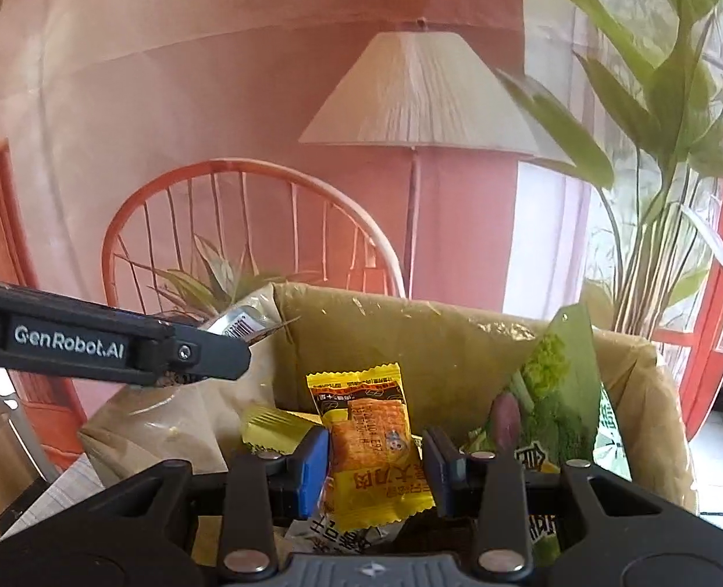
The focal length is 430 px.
Estimate depth: the surface at [123, 360].
[1] 23.0 cm
[2] 11.1 cm
[3] 2.6 cm
[4] 5.3 cm
-> 2
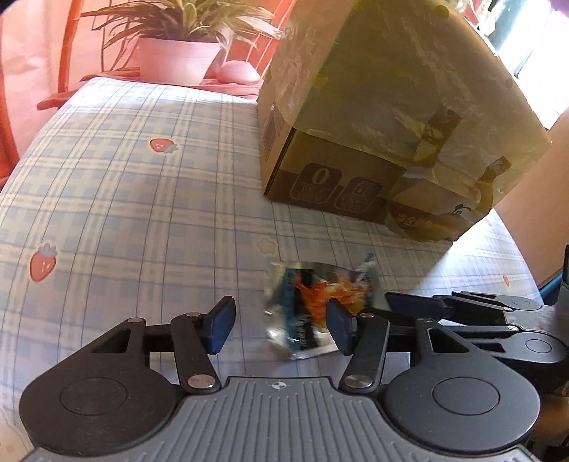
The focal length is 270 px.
Estimate depth: the surface at [281, 397].
[1] 2.6 cm
[2] 5.3 cm
[3] 10.9 cm
[4] 1.3 cm
-> 2
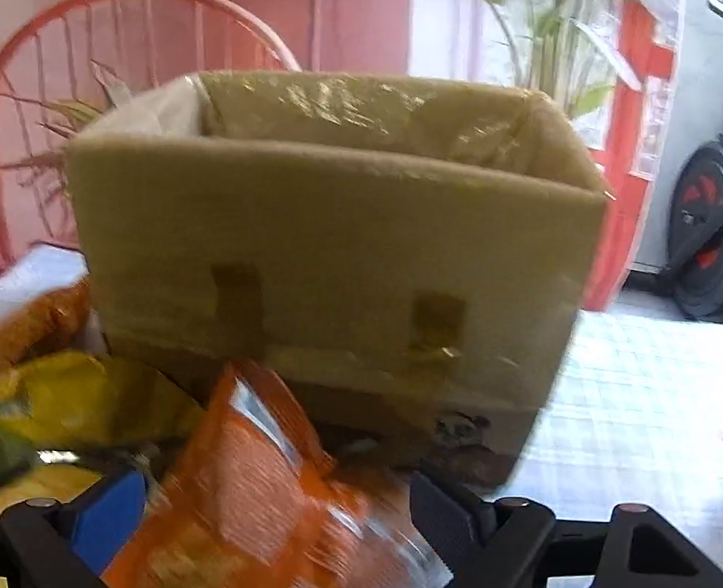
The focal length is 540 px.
Estimate depth: the surface at [303, 157].
[1] 25.6 cm
[2] 53.0 cm
-> 1
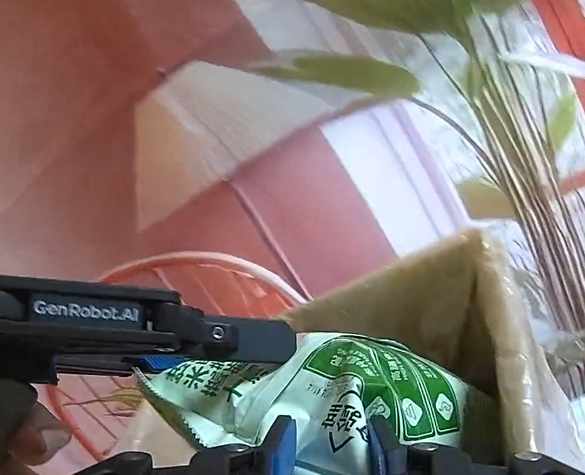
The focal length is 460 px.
Estimate depth: the surface at [320, 124].
[1] 21.7 cm
[2] 47.5 cm
[3] 9.9 cm
[4] 103.7 cm
-> 2
